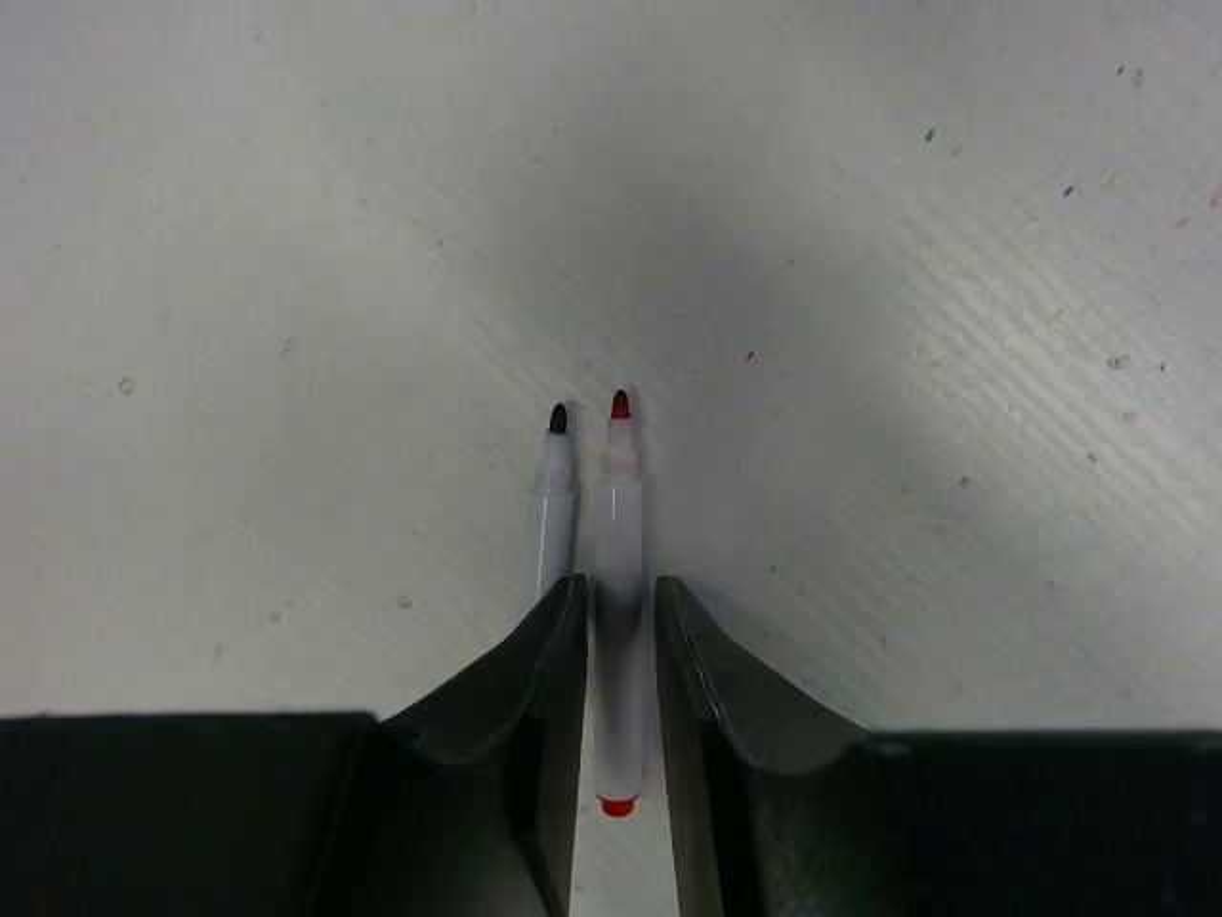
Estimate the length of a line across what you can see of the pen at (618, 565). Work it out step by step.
Actual span: about 9.3 cm
Edge pixels: (618, 390), (618, 816)
Span in pixels = 816 - 390 = 426 px
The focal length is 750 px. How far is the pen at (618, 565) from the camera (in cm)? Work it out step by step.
Depth = focal length * actual span / span in pixels = 750 * 9.3 / 426 = 16.4 cm
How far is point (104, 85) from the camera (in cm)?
16.4
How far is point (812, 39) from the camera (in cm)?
12.7
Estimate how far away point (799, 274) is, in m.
0.14
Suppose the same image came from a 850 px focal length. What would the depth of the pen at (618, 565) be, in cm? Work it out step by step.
Depth = focal length * actual span / span in pixels = 850 * 9.3 / 426 = 18.6 cm
